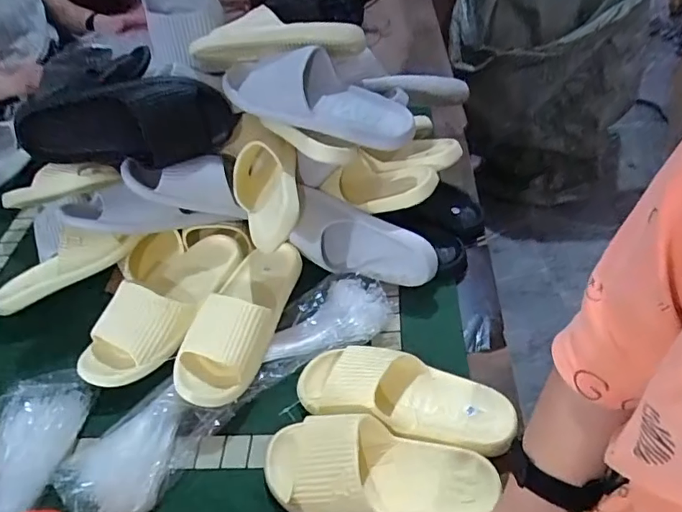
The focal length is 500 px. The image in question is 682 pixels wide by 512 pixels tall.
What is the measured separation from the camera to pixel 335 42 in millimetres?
703

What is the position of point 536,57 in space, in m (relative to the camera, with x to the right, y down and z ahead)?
(0.572, -0.579, 1.444)

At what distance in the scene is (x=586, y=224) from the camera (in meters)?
1.732

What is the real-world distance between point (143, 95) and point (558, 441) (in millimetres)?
616

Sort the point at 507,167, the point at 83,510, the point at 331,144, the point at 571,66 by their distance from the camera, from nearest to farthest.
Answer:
1. the point at 83,510
2. the point at 331,144
3. the point at 571,66
4. the point at 507,167

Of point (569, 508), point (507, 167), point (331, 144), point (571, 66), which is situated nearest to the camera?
point (569, 508)

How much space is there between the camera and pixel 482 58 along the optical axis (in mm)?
1453

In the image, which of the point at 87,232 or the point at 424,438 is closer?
the point at 424,438

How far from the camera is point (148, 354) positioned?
651 mm

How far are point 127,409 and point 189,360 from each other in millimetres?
113

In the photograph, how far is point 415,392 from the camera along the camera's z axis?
590mm

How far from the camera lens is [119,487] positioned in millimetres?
541

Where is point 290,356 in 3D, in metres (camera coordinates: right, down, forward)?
(-0.065, 0.130, 0.649)

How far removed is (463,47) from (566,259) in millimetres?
778

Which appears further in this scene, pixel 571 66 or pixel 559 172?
pixel 559 172

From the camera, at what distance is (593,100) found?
1.547m

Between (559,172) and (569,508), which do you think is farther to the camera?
(559,172)

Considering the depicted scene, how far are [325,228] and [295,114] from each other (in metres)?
0.158

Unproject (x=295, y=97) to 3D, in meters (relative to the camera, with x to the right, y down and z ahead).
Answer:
(-0.061, -0.212, 0.669)

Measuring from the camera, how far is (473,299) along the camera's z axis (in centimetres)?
72.6

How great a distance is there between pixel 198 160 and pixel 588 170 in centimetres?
148.1

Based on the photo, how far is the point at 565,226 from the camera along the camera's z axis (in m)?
1.737

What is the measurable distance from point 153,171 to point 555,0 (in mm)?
1255
